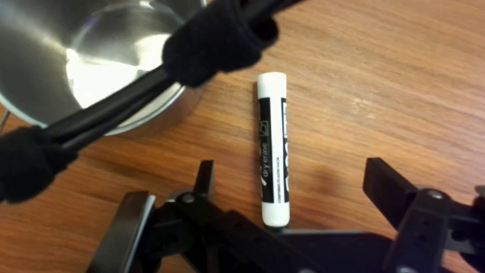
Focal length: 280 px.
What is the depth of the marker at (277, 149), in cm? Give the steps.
True size ≈ 1.8 cm
Endpoints: (260, 150), (287, 149)
Size in pixels = sqrt((287 - 260)^2 + (150 - 149)^2) = 27 px
Distance = focal length * true size / size in pixels = 280 * 1.8 / 27 = 18.7 cm
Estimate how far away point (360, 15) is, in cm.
21.1
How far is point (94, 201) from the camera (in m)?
0.186
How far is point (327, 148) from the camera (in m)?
0.201
